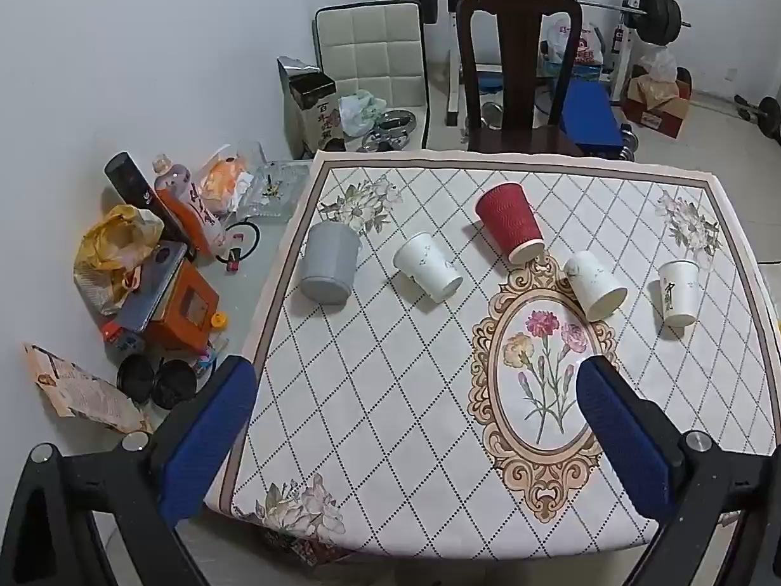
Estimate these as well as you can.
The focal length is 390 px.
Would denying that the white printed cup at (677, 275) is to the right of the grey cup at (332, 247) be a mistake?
yes
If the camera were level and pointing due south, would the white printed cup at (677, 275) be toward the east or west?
west
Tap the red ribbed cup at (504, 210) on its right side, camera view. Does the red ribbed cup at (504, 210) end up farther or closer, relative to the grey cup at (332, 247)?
closer
